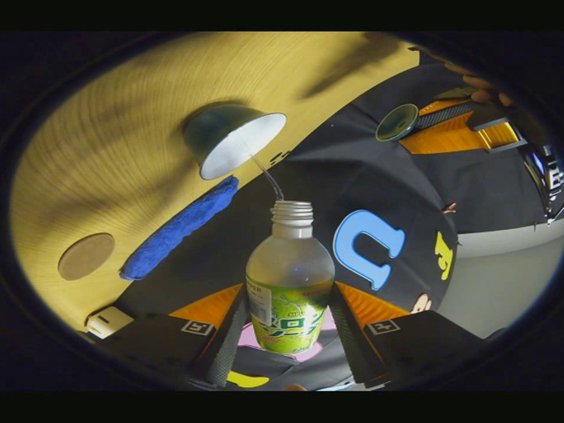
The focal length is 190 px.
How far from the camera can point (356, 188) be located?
58.8 cm

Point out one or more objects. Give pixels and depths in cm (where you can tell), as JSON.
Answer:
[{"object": "bottle", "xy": [289, 282], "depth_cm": 10.5}, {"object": "teacup", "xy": [232, 141]}, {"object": "table", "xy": [106, 146]}, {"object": "round coaster", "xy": [86, 257]}, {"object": "blue cloth", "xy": [179, 226]}]

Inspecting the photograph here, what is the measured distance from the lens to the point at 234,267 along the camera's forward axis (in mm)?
479

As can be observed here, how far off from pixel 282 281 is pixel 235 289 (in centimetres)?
4.5

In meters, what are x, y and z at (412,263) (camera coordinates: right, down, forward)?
(0.489, 0.219, 0.549)

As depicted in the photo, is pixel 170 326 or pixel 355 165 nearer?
pixel 170 326

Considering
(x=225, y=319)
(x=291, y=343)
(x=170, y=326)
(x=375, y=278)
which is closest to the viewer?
(x=170, y=326)

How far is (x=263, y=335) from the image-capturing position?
11.4 cm

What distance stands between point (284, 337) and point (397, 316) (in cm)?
8.1

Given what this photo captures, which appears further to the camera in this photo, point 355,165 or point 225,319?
point 355,165

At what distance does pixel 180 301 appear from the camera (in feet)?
1.339

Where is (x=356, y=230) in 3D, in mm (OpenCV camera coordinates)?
(241, 67, 564)

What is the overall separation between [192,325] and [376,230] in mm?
617

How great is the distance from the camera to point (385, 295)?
0.529m

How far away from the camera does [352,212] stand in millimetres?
576

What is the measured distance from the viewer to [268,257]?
0.113m

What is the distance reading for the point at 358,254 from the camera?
0.555 metres

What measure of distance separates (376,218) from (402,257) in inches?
7.87
